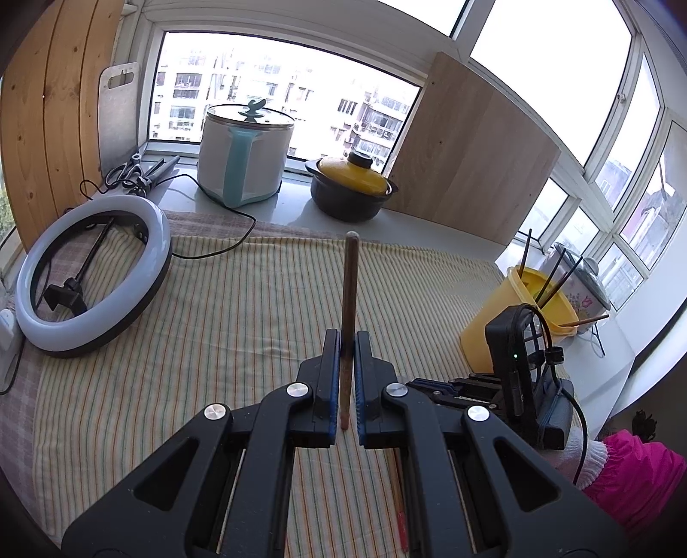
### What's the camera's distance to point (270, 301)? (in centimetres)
approximately 30.6 centimetres

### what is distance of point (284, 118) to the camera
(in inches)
approximately 16.3 inches

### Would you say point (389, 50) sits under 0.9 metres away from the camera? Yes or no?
yes

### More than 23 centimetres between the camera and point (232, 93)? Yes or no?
yes

